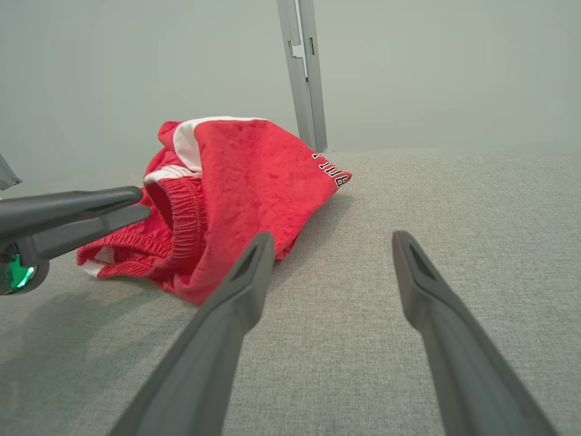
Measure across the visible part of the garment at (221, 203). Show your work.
Actual size ~ 17.9 cm
Edges: (164, 289), (274, 124)
Size in the image = sqrt((274 - 164)**2 + (289 - 124)**2) = 198 px
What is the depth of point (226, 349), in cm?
6.8
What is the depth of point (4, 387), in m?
0.20
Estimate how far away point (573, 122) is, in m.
0.69
